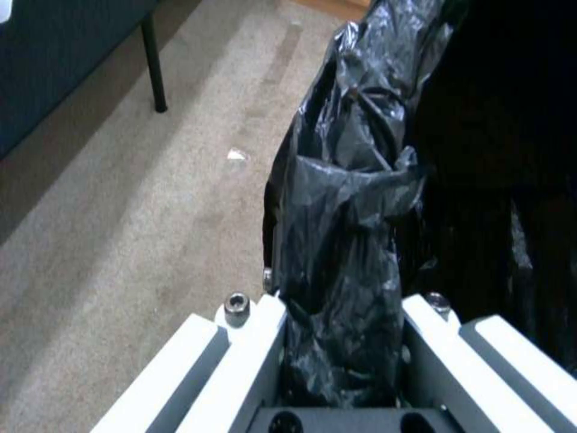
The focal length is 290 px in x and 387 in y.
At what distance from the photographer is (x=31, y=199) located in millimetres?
535

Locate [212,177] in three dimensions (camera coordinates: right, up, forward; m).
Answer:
(-0.158, 0.060, 0.626)

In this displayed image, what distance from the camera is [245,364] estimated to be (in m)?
0.072

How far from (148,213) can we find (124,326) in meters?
0.168

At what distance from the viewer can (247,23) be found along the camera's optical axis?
0.960m

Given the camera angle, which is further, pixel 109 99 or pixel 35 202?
pixel 109 99

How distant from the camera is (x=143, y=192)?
58.1cm

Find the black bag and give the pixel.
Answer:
(348, 240)

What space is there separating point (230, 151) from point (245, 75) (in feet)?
0.767

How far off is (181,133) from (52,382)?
1.384ft

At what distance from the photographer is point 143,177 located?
0.600m

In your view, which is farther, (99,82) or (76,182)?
(99,82)

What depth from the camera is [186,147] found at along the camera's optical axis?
25.89 inches

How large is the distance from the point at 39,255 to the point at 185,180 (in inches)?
10.20

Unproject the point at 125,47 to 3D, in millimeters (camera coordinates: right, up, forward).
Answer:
(-439, 342, 802)

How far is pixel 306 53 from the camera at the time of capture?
91.8 cm

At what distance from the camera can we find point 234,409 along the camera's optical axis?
62mm
